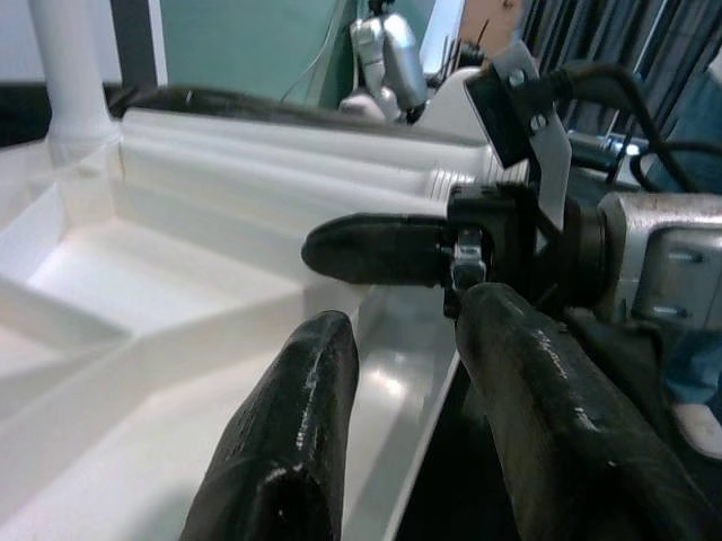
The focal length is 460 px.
- camera depth of the spot at column 653, row 278: 18 centimeters
- line length the spot at column 342, row 303 to the spot at column 17, row 281: 16 centimeters
- the spot at column 17, row 281 depth estimate: 22 centimeters
- Euclidean the spot at column 393, row 344–the spot at column 43, row 221: 21 centimeters
- measured depth of the spot at column 128, row 221: 30 centimeters
- the spot at column 393, row 344 range from camera: 23 centimeters
- closer to viewer the spot at column 342, row 303 vs the spot at column 387, row 236: The spot at column 387, row 236
- distance between the spot at column 653, row 278 and the spot at column 387, row 236: 11 centimeters
